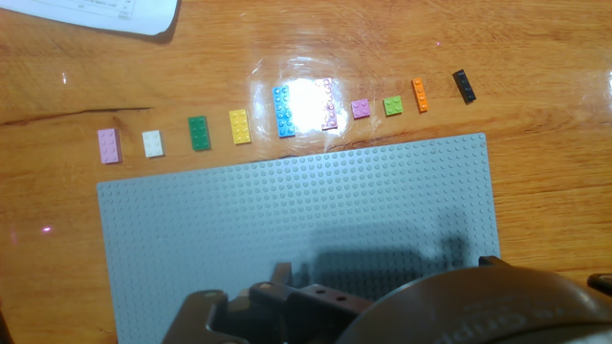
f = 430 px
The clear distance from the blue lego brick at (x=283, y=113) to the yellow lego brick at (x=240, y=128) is 1.0 inches.
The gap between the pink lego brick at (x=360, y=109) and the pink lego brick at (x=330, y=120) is 0.6 inches.
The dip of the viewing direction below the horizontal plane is 89°.
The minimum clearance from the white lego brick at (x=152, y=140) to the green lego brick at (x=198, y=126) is 1.1 inches.
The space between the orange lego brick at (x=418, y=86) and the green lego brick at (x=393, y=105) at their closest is 0.6 inches.
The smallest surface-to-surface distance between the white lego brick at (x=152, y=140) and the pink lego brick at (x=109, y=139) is 0.9 inches.
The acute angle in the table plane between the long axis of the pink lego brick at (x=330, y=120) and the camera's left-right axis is 82°.
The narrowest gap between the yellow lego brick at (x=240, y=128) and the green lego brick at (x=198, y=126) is 0.9 inches.
